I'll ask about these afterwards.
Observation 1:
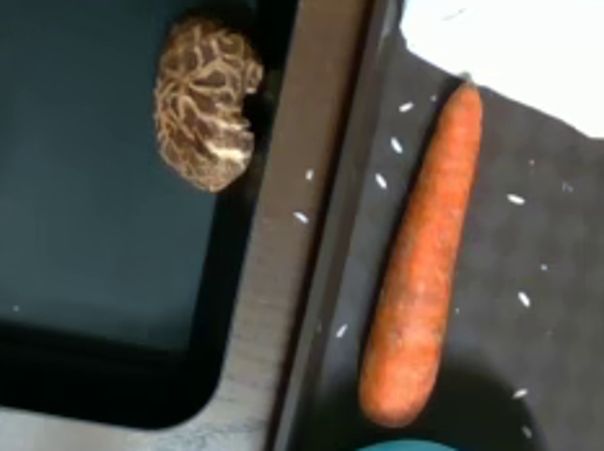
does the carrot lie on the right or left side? right
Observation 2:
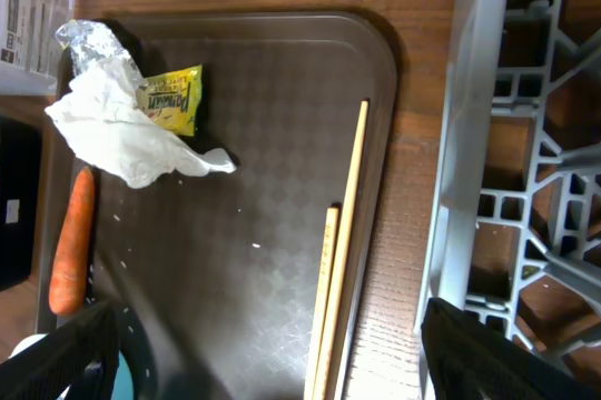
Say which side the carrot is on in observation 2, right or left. left
